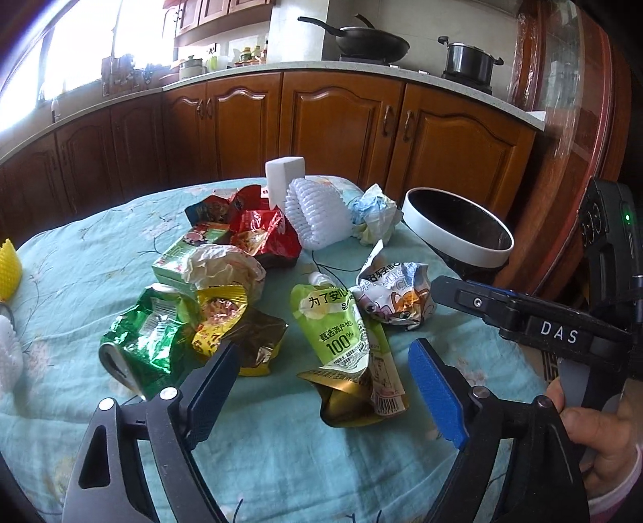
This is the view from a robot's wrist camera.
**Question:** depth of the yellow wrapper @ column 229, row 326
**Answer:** That's 0.166 m.

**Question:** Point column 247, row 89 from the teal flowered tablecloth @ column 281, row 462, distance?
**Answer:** Somewhere around 1.168 m.

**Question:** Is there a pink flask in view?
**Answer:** no

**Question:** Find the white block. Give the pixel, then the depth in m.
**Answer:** column 285, row 179, 0.285 m

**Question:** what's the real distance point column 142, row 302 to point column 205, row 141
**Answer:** It comes to 1.164 m.

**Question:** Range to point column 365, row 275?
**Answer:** Maybe 0.228 m.

